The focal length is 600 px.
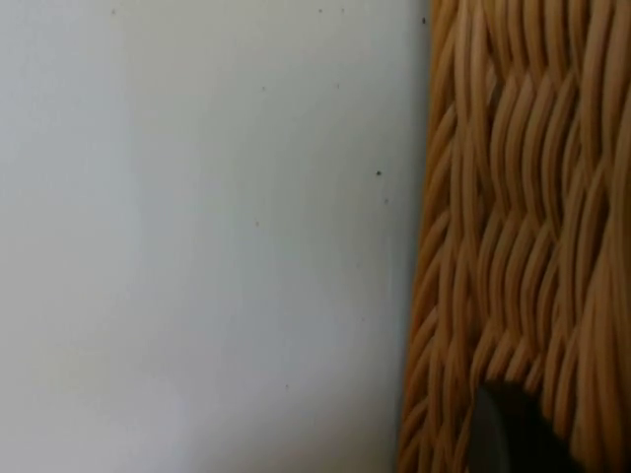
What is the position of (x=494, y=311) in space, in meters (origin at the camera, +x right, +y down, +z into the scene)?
(0.035, 0.013, 0.121)

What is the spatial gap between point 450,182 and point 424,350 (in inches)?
1.57

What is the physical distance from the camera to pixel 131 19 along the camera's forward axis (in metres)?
0.11

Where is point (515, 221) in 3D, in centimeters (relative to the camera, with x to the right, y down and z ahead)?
(3.8, -0.5, 11.8)

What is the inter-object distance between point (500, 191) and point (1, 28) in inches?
3.72

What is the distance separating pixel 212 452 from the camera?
5.37 inches

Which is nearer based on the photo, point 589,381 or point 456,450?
point 589,381

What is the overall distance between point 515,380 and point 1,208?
97mm

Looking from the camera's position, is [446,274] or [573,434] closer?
[573,434]

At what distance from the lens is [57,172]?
0.11 metres

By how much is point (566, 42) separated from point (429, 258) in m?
0.06

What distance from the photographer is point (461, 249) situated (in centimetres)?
13.2

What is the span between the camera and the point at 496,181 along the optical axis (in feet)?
0.40

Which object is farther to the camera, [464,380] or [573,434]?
[464,380]

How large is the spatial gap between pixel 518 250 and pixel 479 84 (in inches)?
1.37

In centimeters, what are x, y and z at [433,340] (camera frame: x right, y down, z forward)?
(2.6, 2.2, 14.0)

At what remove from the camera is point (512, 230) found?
0.386 ft

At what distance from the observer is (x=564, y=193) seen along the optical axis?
10.5cm

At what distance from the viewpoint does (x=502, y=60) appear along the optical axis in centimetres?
11.7

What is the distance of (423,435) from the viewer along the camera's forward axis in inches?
5.65
